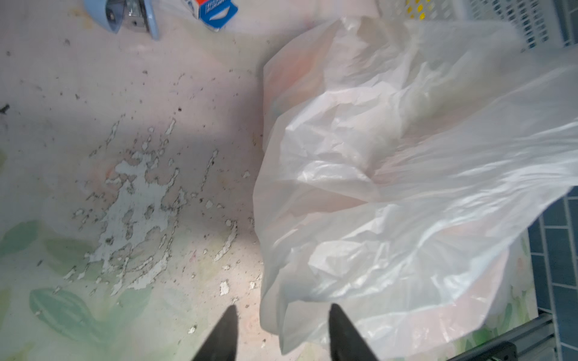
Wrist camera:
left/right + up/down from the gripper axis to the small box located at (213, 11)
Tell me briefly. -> Shift 7.2 centimeters left and 15.1 centimeters up.
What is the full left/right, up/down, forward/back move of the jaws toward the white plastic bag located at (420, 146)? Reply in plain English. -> 8.7 centimeters right, 5.6 centimeters up and 6.4 centimeters forward from the fingertips.
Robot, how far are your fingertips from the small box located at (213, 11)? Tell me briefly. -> About 26.6 centimeters.
